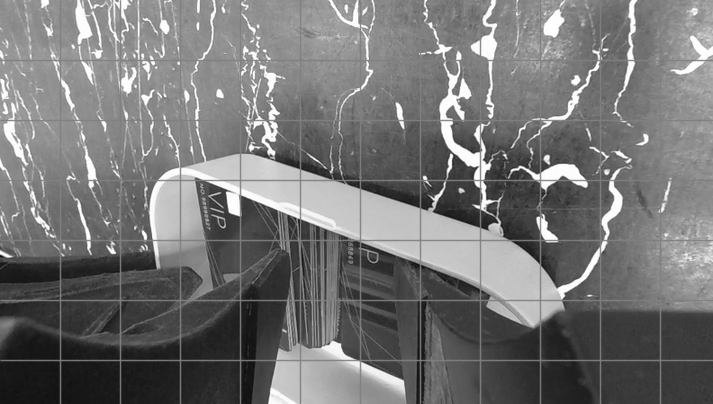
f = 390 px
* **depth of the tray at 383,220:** 14.1 centimetres
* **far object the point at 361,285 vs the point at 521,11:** the point at 361,285
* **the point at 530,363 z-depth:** 4.2 centimetres
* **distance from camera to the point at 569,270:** 13.9 centimetres
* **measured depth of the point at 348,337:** 19.6 centimetres
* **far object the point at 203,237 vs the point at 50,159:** the point at 50,159
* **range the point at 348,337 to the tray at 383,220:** 8.4 centimetres
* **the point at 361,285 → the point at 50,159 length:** 31.0 centimetres
